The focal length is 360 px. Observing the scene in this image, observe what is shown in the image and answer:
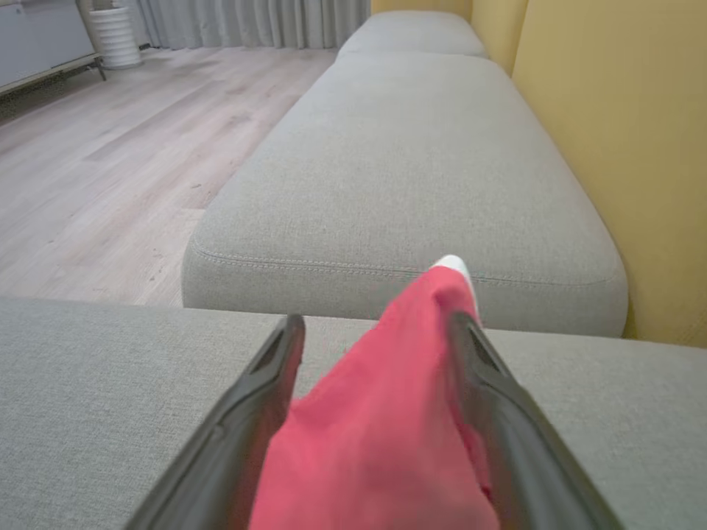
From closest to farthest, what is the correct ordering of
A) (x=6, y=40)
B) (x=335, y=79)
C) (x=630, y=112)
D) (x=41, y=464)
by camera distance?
(x=41, y=464), (x=630, y=112), (x=335, y=79), (x=6, y=40)

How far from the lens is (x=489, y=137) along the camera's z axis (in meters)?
0.620

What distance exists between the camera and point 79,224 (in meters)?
1.128

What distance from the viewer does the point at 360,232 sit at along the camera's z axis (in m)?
0.431

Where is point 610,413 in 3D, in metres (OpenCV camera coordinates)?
(0.172, 0.099, 0.225)

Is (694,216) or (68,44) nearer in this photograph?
(694,216)

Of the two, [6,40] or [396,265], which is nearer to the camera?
[396,265]

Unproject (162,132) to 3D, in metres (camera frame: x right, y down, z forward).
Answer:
(-0.851, -0.587, 1.698)

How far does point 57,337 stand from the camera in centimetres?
29.2

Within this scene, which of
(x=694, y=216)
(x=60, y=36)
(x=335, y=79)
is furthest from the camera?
(x=60, y=36)

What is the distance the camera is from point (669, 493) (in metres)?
0.180

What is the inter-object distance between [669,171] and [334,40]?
3.223 metres

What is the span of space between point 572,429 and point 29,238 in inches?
54.92

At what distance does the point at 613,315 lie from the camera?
39.7cm

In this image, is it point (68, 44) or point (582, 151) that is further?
point (68, 44)

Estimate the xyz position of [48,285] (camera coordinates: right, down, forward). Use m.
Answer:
(-0.764, 0.053, 0.925)

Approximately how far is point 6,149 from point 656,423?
2.278 m

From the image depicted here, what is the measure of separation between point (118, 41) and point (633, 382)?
336.1cm

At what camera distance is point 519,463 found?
0.202 ft

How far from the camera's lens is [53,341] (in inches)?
11.32

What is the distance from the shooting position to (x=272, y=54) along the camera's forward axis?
2.936 meters

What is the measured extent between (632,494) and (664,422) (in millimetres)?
68

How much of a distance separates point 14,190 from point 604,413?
1.786m
